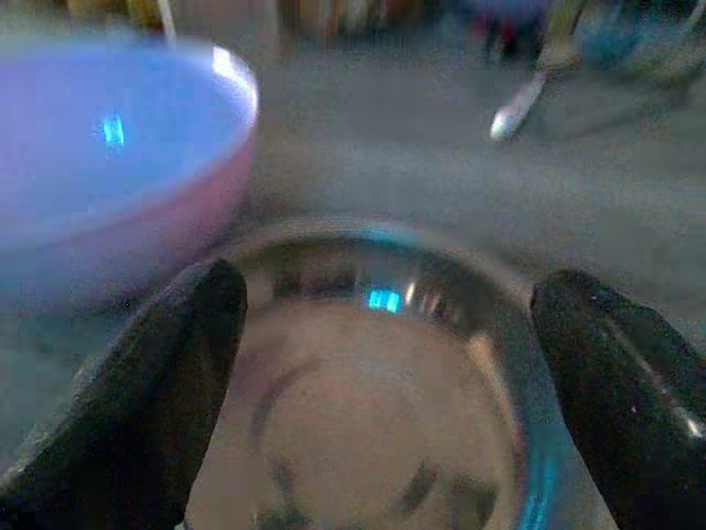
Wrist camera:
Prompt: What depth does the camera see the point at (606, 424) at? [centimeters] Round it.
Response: Looks like 7 centimeters.

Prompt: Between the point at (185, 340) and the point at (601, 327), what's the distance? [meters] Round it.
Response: The distance is about 0.07 meters.

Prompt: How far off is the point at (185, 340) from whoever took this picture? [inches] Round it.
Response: Approximately 3 inches.

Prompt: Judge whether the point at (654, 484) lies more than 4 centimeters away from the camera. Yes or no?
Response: Yes

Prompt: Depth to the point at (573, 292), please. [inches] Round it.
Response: Looks like 3 inches.

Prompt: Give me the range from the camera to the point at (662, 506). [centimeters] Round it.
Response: Estimated at 6 centimeters.

